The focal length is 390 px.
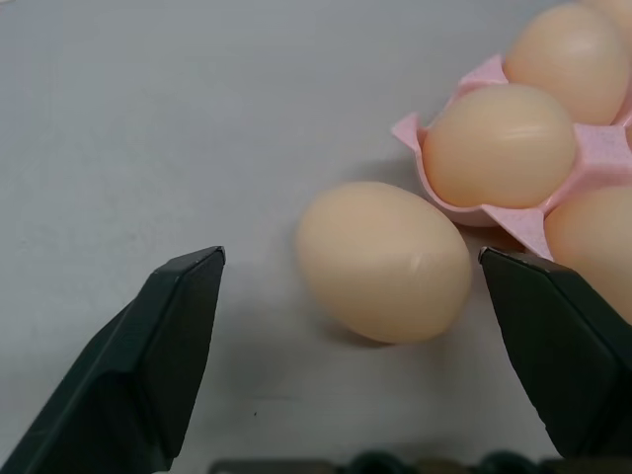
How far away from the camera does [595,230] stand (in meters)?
0.09

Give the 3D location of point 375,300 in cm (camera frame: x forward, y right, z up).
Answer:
(9.1, 1.4, -1.5)

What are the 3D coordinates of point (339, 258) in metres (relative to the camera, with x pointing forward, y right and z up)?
(0.094, 0.005, -0.005)

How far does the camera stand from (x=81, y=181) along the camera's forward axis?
125 millimetres

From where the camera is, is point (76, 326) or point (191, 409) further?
point (76, 326)

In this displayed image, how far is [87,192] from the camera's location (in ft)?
0.41

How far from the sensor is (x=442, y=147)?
0.11m

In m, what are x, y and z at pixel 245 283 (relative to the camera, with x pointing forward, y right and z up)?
(0.112, -0.020, -0.013)

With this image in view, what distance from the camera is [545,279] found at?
75mm

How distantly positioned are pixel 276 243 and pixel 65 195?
6.9 centimetres

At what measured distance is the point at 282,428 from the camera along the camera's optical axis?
0.09 metres

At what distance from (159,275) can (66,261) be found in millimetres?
54

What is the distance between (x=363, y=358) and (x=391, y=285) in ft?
0.09

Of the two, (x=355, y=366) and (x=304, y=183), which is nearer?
(x=355, y=366)

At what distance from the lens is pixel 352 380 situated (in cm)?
10.1

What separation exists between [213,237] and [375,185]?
0.05 metres

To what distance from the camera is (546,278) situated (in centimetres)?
7.5

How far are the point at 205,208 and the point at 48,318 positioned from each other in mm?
52

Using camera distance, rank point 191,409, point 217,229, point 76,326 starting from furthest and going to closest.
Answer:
point 217,229, point 76,326, point 191,409

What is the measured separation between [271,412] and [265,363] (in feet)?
0.04

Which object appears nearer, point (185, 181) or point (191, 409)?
point (191, 409)

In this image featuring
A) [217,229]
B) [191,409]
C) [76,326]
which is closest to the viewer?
[191,409]

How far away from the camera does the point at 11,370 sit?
0.09m
